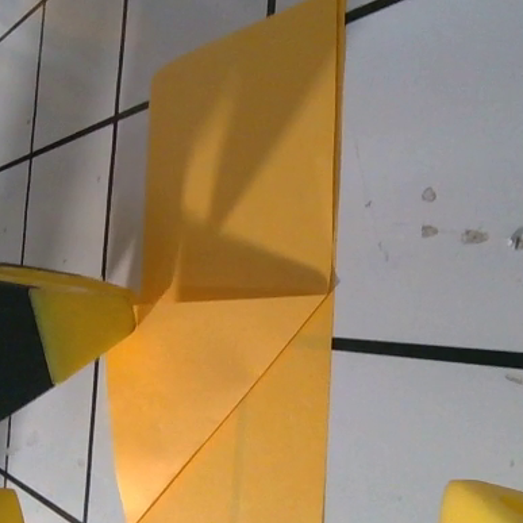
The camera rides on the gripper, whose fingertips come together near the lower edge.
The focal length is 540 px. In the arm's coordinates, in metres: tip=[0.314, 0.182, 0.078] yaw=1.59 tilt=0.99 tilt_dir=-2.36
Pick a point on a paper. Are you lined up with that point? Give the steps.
Paper: pixel (220, 375)
Spot straight below the gripper: (415, 479)
Offset right in the image ≈ -0.070 m
Offset up in the image ≈ 0.031 m
Image right, in the arm's axes = (cos(yaw), sin(yaw)) = (cos(1.59), sin(1.59)) = (-0.019, 1.000)
Image up, in the arm's axes = (-sin(yaw), cos(yaw)) = (-1.000, -0.019)
Move = offset right · image right + offset up · image up = -0.070 · (-0.019, 1.000) + 0.031 · (-1.000, -0.019) = (-0.030, -0.071) m
Target = tip + move = (0.314, 0.182) + (-0.030, -0.071) = (0.284, 0.111) m
Distance to move = √((-0.030)² + (-0.071)²) = 0.077 m
Lined up (within 0.02 m)? 0.077 ≥ 0.02, so no
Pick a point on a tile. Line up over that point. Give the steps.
Tile: pixel (466, 131)
Spot straight below the gripper: (415, 479)
Offset right in the image ≈ 0.025 m
Offset up in the image ≈ 0.087 m
Image right, in the arm's axes = (cos(yaw), sin(yaw)) = (cos(1.59), sin(1.59)) = (-0.019, 1.000)
Image up, in the arm's axes = (-sin(yaw), cos(yaw)) = (-1.000, -0.019)
Move = offset right · image right + offset up · image up = 0.025 · (-0.019, 1.000) + 0.087 · (-1.000, -0.019) = (-0.087, 0.023) m
Target = tip + move = (0.314, 0.182) + (-0.087, 0.023) = (0.227, 0.205) m
Distance to move = √((-0.087)² + 0.023²) = 0.090 m
Lined up before moving (within 0.02 m)? 0.090 ≥ 0.02, so no
